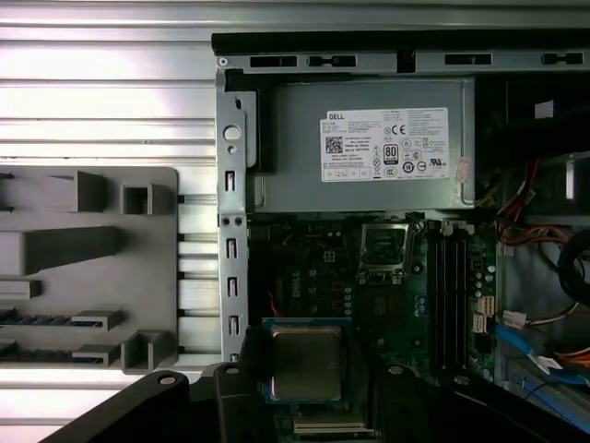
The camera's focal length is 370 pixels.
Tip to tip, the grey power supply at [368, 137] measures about 11.8 cm.
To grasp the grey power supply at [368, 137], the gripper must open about 7.7 cm.
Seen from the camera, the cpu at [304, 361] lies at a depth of 15.3 cm.
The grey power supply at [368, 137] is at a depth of 22.0 cm.
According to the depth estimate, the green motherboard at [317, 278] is 36.6 cm from the camera.
